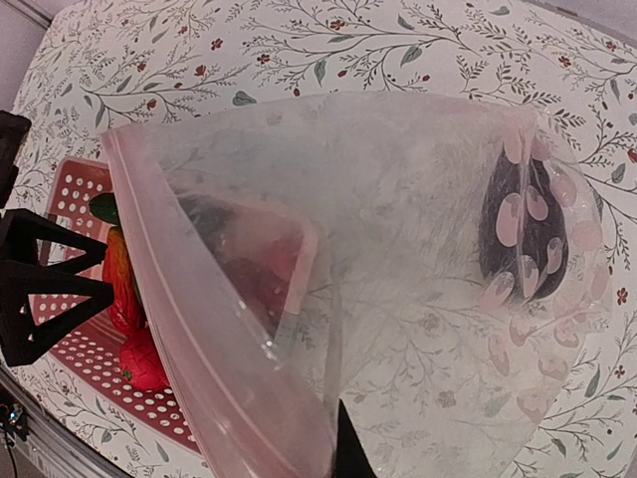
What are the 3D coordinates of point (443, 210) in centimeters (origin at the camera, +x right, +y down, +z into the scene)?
(10.9, -2.4, 28.6)

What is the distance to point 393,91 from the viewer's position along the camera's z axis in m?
0.306

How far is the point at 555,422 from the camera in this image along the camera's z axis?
243mm

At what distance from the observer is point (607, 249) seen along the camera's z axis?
250 mm

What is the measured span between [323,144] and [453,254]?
0.510 feet

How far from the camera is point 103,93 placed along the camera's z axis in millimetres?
387

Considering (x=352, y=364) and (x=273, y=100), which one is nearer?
(x=352, y=364)

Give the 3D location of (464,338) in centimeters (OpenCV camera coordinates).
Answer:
(12.7, 8.9, 27.3)

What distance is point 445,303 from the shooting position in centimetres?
27.9

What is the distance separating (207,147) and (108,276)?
0.547ft

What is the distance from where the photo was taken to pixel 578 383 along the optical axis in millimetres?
243

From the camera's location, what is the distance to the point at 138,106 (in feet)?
1.205

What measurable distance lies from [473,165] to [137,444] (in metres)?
0.488

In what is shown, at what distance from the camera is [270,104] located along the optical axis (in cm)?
32.9

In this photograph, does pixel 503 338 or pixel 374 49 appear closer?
pixel 503 338

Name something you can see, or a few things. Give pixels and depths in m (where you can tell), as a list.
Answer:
- clear zip-top bag (397,199)
- zipper (160,270)
- dark purple eggplant (522,229): 0.269 m

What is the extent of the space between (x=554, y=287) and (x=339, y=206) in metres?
0.215

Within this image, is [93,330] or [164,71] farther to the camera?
[164,71]
